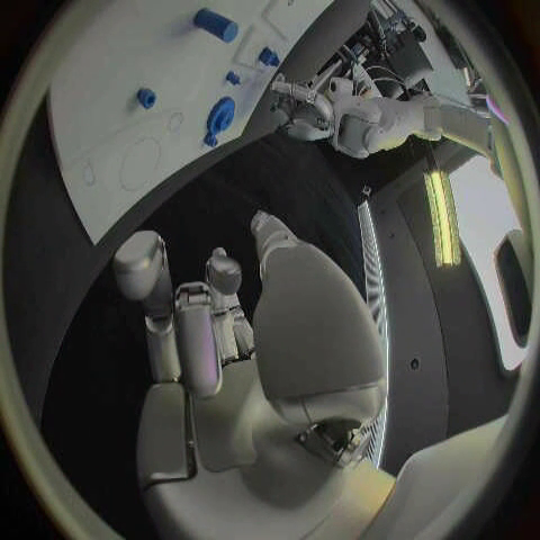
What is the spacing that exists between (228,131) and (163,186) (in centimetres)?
17.8

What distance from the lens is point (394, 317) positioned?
1.355 metres

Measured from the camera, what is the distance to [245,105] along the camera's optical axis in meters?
0.258

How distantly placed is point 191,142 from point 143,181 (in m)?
0.098

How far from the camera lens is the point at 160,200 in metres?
0.245

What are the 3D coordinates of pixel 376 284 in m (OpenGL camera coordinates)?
(1.481, -0.166, -1.743)

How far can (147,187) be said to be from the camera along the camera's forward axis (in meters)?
0.175

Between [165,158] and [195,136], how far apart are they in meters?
0.061

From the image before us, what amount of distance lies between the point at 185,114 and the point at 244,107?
17.9 centimetres

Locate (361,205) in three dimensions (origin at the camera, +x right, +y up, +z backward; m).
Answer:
(1.884, 1.013, -2.580)

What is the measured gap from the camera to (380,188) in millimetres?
2293

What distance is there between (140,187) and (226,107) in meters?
0.172

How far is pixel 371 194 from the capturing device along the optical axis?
2418mm

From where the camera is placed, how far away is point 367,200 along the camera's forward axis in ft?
8.192

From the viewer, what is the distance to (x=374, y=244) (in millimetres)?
2027

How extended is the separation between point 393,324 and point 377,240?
1131 millimetres

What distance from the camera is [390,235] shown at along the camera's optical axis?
1801 millimetres

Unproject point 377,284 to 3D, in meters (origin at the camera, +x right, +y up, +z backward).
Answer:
(1.490, -0.165, -1.729)
